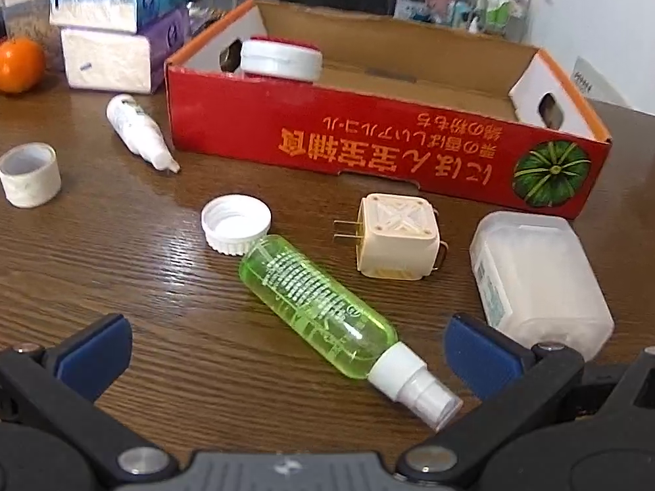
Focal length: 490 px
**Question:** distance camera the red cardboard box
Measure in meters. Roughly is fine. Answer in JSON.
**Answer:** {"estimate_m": 0.34}

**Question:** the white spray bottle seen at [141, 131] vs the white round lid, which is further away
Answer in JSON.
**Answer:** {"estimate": "white spray bottle"}

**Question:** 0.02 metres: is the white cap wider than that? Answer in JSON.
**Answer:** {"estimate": true}

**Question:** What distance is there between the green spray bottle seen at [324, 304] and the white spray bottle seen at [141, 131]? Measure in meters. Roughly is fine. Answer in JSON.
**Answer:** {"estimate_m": 0.21}

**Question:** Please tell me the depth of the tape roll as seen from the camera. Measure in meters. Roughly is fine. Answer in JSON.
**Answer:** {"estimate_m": 0.30}

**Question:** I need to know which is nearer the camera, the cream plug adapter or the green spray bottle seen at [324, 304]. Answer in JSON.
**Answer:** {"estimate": "green spray bottle"}

